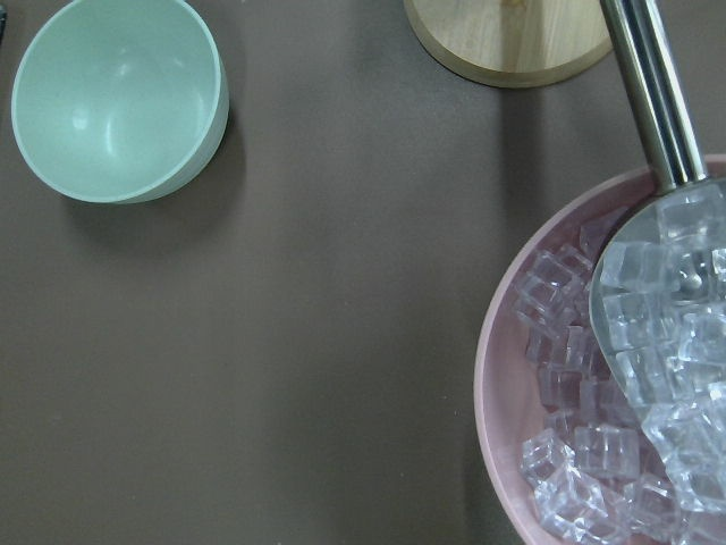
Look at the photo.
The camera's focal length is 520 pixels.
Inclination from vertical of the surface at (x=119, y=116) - 74 deg
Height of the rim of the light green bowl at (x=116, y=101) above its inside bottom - 52 mm
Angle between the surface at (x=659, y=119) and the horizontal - 24 deg
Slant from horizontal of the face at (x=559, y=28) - 0 deg
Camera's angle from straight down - 10 deg
